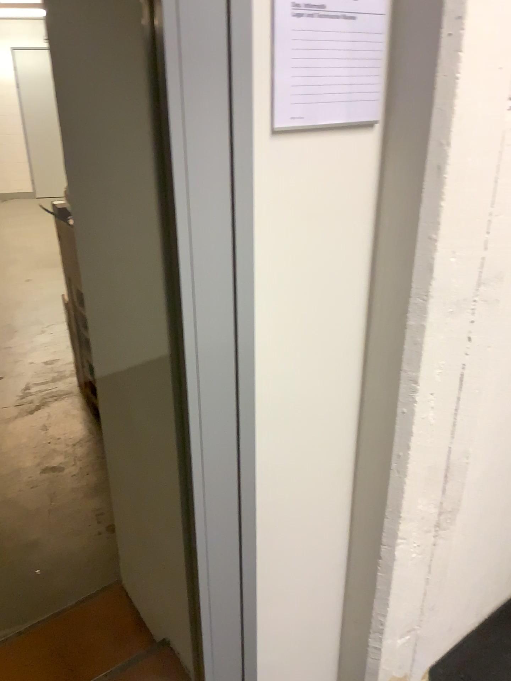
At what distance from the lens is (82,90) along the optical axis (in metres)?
1.27

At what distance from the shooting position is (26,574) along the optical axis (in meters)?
2.35

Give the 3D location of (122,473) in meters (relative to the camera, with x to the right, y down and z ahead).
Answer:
(-0.40, 0.43, 1.73)

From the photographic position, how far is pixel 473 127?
3.06 ft

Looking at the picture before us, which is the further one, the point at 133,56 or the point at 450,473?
the point at 450,473

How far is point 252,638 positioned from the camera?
4.15 ft

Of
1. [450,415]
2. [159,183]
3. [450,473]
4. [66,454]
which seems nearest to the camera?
[159,183]

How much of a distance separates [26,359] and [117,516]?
1.40 metres

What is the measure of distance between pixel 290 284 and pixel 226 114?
30cm

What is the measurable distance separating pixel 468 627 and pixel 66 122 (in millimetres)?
1822

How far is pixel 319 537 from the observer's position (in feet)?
4.20

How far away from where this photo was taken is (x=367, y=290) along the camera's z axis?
3.49 feet

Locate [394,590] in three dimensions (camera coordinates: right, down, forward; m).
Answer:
(0.34, 0.62, 1.37)

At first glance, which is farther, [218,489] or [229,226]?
[218,489]

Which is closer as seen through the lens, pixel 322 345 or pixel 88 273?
pixel 322 345

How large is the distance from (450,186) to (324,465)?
2.03 ft

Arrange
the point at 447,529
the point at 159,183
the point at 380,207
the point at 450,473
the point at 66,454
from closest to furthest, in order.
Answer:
the point at 159,183
the point at 380,207
the point at 450,473
the point at 447,529
the point at 66,454

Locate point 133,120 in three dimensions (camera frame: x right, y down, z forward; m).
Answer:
(-0.23, -0.41, 1.08)

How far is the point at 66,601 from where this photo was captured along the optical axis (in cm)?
222

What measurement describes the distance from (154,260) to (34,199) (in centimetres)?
203

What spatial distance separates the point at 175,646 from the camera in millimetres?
1630

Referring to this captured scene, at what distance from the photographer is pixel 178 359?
915 mm

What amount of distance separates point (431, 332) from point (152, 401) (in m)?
0.71
